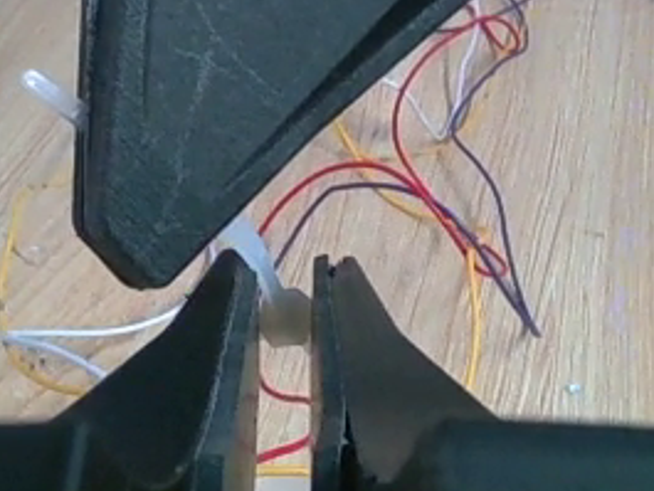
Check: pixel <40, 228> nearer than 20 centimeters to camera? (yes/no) no
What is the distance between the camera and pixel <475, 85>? Its depth is about 41.4 centimeters.
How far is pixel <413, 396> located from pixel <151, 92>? It comes to 4.9 centimeters.
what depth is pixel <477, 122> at Looks like 40.3 centimeters.
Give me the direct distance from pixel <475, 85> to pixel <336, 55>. It comes to 29.7 centimeters.
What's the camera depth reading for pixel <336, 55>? Roughly 12.7 centimeters from the viewpoint.
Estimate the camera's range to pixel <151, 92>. Around 11.3 centimeters.
